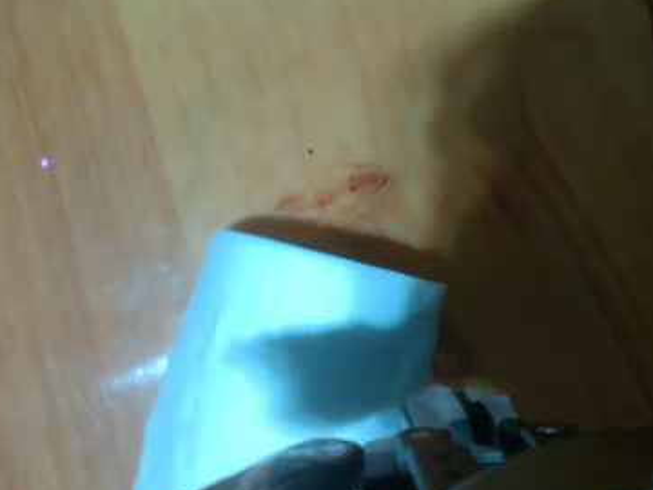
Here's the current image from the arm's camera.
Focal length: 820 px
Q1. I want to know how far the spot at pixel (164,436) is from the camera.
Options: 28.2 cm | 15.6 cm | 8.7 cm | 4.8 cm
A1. 28.2 cm

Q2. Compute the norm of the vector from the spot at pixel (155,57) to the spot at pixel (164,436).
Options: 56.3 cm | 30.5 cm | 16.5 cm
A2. 16.5 cm

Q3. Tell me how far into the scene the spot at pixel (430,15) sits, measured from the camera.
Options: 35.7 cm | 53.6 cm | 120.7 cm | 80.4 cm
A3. 35.7 cm

